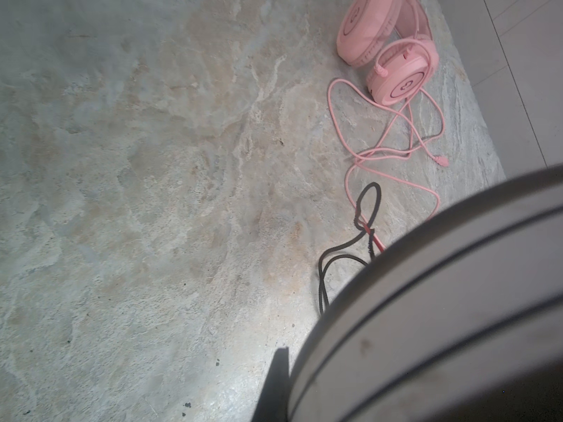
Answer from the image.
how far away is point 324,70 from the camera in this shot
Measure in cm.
39.5
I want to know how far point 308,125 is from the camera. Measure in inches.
14.4
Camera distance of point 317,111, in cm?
37.6
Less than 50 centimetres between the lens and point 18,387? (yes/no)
Yes.
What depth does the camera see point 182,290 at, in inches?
10.5
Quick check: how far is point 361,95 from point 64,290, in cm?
46.7
